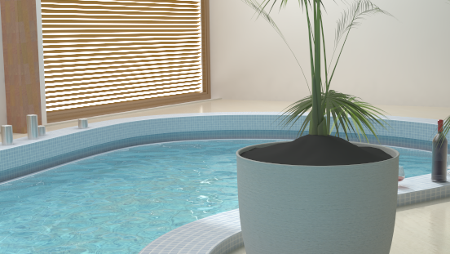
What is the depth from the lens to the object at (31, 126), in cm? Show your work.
Edge pixels: (31, 114), (33, 139)
Actual size parallel to the image plane ≈ 27.0 cm
Size in pixels = √((33 − 31)² + (139 − 114)²) = 25 px
Focal length ≈ 720 px
Depth = focal length × actual size ÷ size in pixels = 720 × 27.0 ÷ 25 = 777.6 cm
